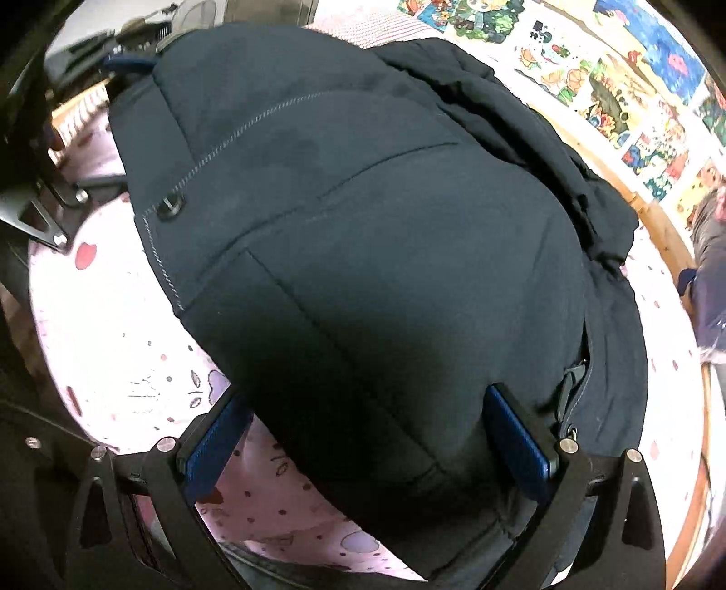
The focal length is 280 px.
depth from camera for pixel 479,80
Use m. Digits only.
0.214
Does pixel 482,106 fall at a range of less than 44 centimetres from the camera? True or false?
true
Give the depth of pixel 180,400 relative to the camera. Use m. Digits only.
0.122
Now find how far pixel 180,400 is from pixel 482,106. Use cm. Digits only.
35.0
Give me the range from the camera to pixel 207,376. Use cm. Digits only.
12.5
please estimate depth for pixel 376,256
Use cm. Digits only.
9.9
